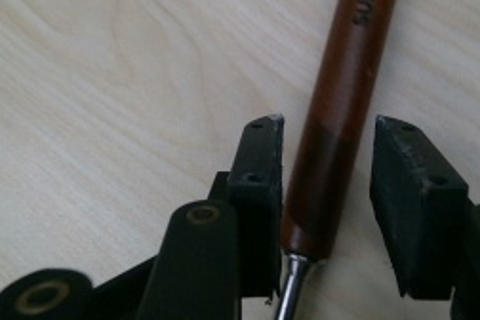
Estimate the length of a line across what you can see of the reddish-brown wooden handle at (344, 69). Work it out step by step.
Real size ≈ 1.7 cm
Edges: (322, 63), (375, 77)
Apparent size = √((375 - 322)² + (77 - 63)²) = 55 px
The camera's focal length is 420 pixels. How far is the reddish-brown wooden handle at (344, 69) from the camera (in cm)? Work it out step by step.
Distance from the camera = focal length · real size / apparent size = 420 · 1.7 / 55 = 13.0 cm
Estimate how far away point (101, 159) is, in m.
0.138
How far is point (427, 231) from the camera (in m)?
0.070
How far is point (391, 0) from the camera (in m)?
0.131
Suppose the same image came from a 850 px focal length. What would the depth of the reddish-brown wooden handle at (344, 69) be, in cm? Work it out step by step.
Distance from the camera = focal length · real size / apparent size = 850 · 1.7 / 55 = 26.3 cm
